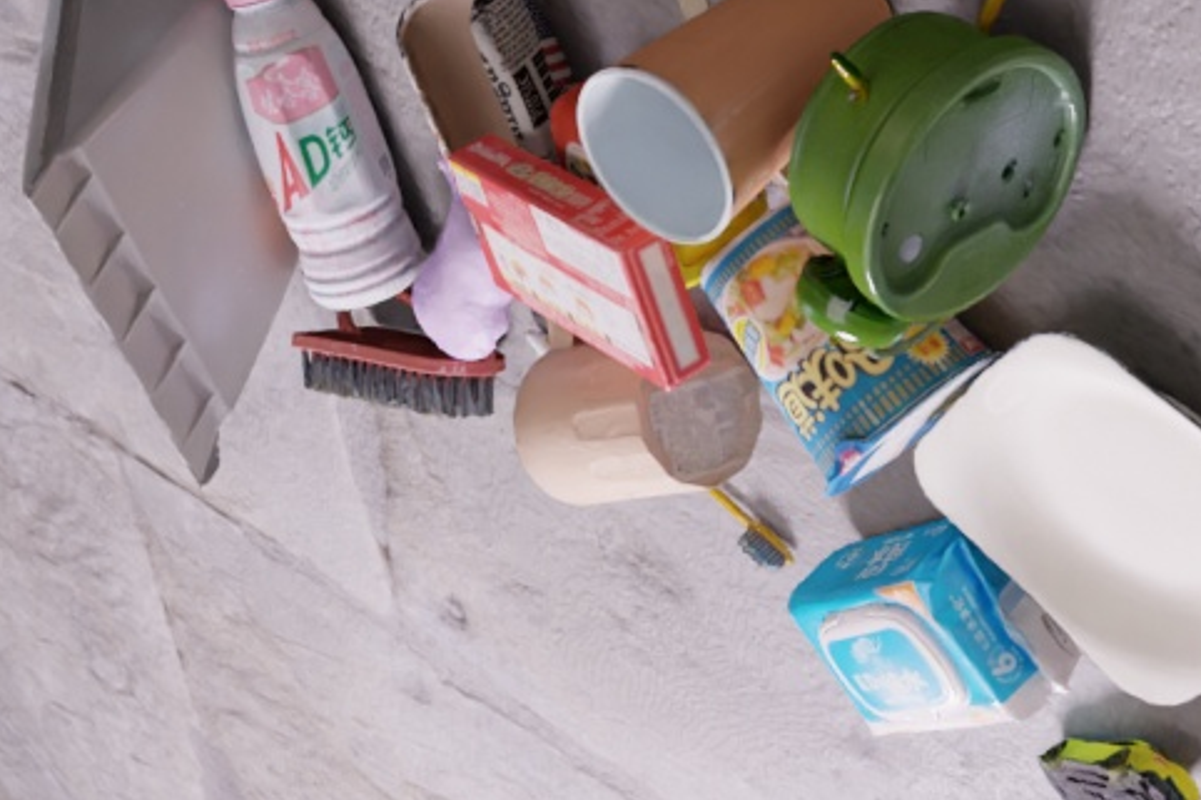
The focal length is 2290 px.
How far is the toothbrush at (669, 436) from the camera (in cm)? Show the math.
Edge pixels: (518, 455), (790, 543)
Real size across the view ≈ 15.1 cm
Size in pixels = √((790 - 518)² + (543 - 455)²) = 286 px
Depth = focal length · real size / size in pixels = 2290 · 15.1 / 286 = 120.9 cm
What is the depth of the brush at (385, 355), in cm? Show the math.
Edge pixels: (298, 332), (500, 374)
Real size across the view ≈ 11.7 cm
Size in pixels = √((500 - 298)² + (374 - 332)²) = 206 px
Depth = focal length · real size / size in pixels = 2290 · 11.7 / 206 = 130.1 cm
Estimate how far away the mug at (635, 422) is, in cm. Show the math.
Edge pixels: (513, 430), (762, 409)
Real size across the view ≈ 12.5 cm
Size in pixels = √((762 - 513)² + (430 - 409)²) = 250 px
Depth = focal length · real size / size in pixels = 2290 · 12.5 / 250 = 114.5 cm
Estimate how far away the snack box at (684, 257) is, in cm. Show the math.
Edge pixels: (553, 99), (730, 246)
Real size across the view ≈ 10.4 cm
Size in pixels = √((730 - 553)² + (246 - 99)²) = 230 px
Depth = focal length · real size / size in pixels = 2290 · 10.4 / 230 = 103.5 cm
